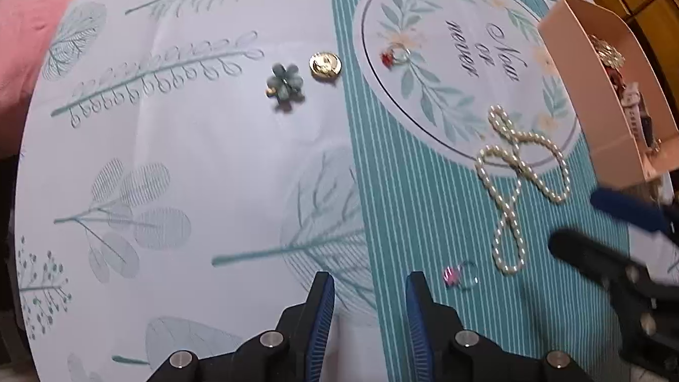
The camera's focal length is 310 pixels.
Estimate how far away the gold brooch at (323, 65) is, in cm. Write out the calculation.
Actual size ≈ 2.0 cm
Endpoints: (309, 68), (341, 63)
Apparent size = √((341 − 309)² + (68 − 63)²) = 32 px
Depth = focal length × actual size / apparent size = 310 × 2.0 / 32 = 19.4 cm
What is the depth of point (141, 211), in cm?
14.5
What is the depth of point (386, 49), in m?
0.19
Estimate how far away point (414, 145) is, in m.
0.18
